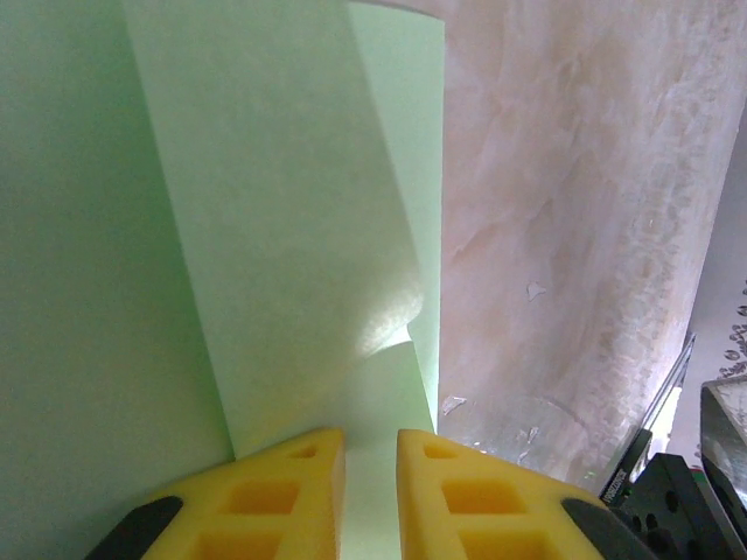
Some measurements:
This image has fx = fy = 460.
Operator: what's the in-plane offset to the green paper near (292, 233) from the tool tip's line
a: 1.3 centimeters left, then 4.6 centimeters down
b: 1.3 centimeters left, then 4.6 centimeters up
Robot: b
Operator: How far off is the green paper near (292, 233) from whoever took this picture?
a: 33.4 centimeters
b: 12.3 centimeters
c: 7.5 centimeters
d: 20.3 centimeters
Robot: c
